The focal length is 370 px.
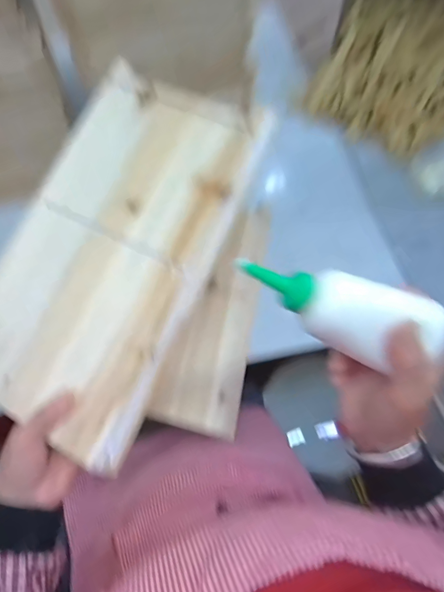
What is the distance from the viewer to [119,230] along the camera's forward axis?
36.3 centimetres

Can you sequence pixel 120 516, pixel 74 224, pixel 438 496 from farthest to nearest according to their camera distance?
1. pixel 120 516
2. pixel 74 224
3. pixel 438 496

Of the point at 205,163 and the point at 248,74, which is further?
the point at 248,74

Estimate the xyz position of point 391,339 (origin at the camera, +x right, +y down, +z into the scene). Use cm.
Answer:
(11.9, 3.3, 27.7)

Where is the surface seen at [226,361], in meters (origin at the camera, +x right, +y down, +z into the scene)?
(0.004, 0.091, 0.498)

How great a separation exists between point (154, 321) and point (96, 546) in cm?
33.8

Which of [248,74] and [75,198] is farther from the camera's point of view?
[248,74]

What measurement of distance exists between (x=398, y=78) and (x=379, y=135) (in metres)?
0.088

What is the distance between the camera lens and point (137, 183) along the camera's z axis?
1.231 ft

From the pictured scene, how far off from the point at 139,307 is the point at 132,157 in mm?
154

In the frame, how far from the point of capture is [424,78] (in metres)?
0.695

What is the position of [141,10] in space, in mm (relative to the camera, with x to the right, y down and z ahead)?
(-100, -332, 474)

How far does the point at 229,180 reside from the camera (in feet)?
1.208

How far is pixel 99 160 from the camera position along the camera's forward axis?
387 millimetres

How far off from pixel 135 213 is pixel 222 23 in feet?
0.978

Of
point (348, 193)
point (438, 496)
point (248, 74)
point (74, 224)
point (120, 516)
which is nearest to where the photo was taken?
point (438, 496)

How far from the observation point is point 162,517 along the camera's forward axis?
447mm

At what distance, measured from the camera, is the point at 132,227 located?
0.363 metres

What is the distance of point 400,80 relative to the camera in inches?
28.18

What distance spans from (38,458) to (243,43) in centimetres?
56.5

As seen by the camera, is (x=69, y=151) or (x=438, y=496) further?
(x=69, y=151)

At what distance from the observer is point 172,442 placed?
0.557 metres

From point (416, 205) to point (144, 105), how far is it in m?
0.477
